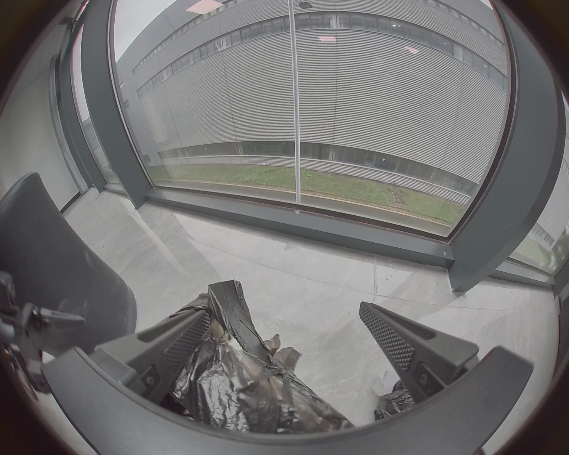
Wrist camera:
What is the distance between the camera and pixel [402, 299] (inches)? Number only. 12.1
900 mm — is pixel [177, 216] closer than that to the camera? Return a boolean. True
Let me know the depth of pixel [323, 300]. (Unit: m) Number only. 0.332
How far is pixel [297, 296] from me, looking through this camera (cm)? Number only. 34.0
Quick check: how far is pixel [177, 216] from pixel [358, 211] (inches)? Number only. 26.6
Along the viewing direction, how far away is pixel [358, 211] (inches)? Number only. 16.3
